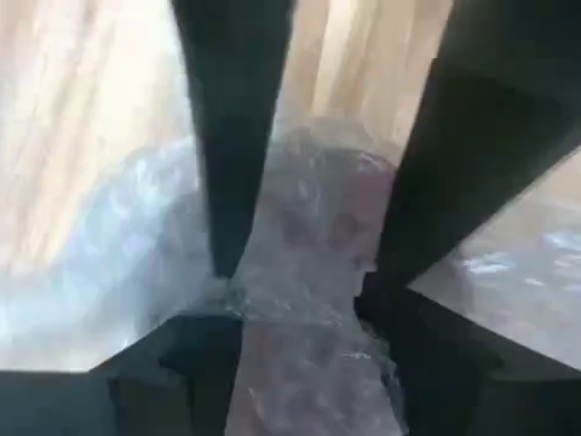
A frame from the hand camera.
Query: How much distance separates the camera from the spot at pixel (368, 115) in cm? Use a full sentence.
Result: Seen from the camera, the spot at pixel (368, 115) lies at a depth of 21.0 cm.
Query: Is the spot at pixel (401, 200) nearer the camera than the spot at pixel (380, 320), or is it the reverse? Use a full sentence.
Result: The spot at pixel (401, 200) and the spot at pixel (380, 320) differ in depth, and the closer of them is the spot at pixel (380, 320).
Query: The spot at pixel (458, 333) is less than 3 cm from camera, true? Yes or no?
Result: no
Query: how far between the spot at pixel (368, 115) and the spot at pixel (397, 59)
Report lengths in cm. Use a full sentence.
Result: The distance separating the spot at pixel (368, 115) and the spot at pixel (397, 59) is roughly 3.5 cm.
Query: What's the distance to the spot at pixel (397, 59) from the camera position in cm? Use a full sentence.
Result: The distance between the lens and the spot at pixel (397, 59) is 21.4 cm.
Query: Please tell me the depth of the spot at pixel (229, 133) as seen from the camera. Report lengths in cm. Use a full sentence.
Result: Along the camera's viewing axis, the spot at pixel (229, 133) is 8.0 cm out.
